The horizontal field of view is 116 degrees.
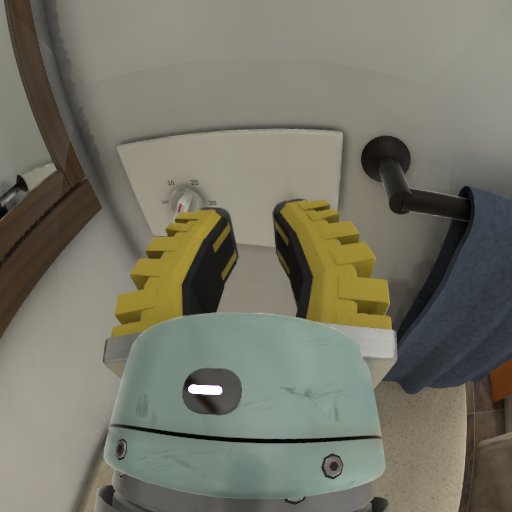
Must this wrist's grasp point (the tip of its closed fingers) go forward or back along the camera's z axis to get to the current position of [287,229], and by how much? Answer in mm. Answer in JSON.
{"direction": "back", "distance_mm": 19}

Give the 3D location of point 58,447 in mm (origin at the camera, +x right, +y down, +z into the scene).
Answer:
(-251, 243, 182)

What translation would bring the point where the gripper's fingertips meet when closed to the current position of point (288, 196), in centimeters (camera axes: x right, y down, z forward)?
(2.8, -4.4, 8.7)

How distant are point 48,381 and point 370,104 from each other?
15.85 inches

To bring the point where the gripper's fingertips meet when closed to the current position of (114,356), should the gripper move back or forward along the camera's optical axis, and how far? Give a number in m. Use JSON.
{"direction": "back", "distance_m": 0.061}

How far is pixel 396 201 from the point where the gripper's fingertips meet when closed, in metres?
0.084

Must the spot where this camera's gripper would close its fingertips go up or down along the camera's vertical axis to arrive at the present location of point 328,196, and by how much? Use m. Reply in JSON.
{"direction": "up", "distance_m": 0.042}

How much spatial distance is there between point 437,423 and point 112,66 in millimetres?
642

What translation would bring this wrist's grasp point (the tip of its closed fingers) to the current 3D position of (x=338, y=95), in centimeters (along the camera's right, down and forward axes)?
(5.7, -10.3, 2.3)

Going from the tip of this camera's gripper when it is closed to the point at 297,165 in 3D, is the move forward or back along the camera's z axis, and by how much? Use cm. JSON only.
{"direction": "forward", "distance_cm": 6.4}

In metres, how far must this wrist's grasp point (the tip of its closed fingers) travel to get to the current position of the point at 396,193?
0.083

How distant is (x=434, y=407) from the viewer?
1.003 ft

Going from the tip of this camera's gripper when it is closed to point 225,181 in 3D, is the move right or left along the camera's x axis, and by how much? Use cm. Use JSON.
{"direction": "left", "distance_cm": 2.5}

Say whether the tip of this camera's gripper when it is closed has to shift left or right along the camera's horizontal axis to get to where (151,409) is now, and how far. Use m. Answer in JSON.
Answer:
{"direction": "left", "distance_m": 0.017}

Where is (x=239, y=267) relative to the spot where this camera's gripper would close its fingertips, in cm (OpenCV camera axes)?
(-1.9, 2.0, 18.4)

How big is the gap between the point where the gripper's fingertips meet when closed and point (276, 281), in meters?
0.190

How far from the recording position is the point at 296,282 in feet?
0.313

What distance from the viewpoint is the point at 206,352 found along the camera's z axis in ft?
0.133

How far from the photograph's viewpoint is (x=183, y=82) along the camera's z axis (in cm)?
15.8

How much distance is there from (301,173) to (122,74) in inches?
7.08
